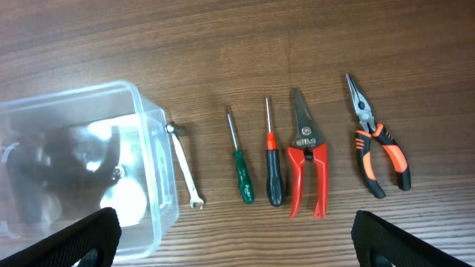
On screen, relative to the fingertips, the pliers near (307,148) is higher.
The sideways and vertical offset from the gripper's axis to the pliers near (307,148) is 9.4 centimeters to the right and 8.0 centimeters down.
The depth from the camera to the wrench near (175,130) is 32.1 centimeters.
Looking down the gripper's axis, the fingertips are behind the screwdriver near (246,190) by 18.7 centimeters.
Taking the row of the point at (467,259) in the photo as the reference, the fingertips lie above it.
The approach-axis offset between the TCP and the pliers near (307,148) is 20.8 centimeters.
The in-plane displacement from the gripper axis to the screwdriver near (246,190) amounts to 1.4 centimeters to the right and 13.0 centimeters down.
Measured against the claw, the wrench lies left.
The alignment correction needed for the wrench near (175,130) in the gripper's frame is 8.1 centimeters to the left and 6.0 centimeters down.
